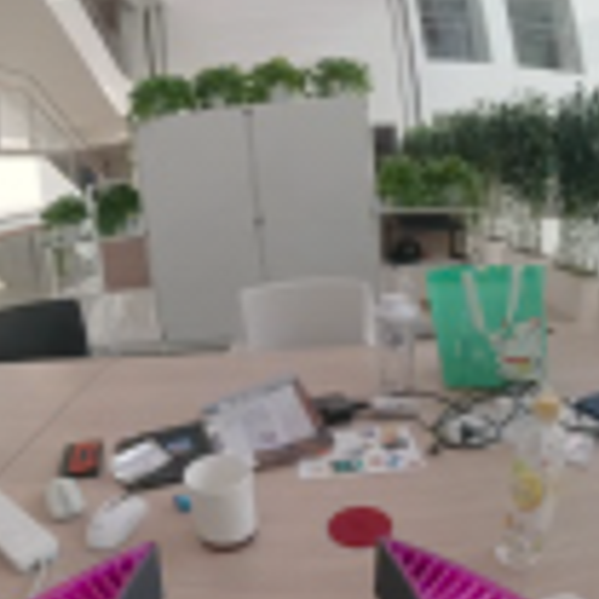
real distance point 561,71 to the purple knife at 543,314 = Not in the image
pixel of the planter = 244,100
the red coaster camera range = 63 centimeters
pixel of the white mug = 221,498
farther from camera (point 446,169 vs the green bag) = Point 446,169
